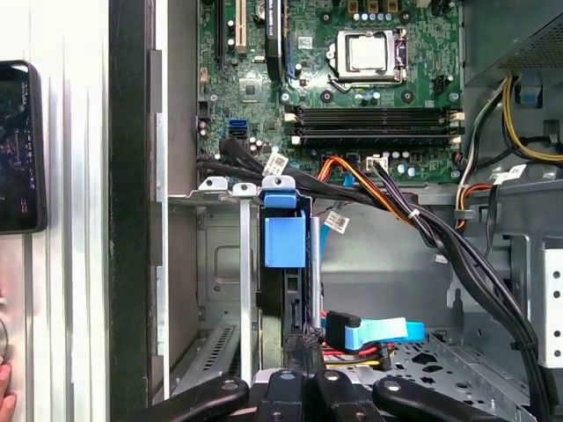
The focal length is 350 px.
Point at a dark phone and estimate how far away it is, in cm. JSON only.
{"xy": [22, 169], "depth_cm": 33.1}
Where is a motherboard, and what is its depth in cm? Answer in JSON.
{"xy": [310, 81], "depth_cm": 32.3}
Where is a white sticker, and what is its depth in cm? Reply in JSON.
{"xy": [337, 221], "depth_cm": 28.4}
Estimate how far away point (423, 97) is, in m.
0.32
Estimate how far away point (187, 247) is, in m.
0.30
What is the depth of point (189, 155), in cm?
29.6
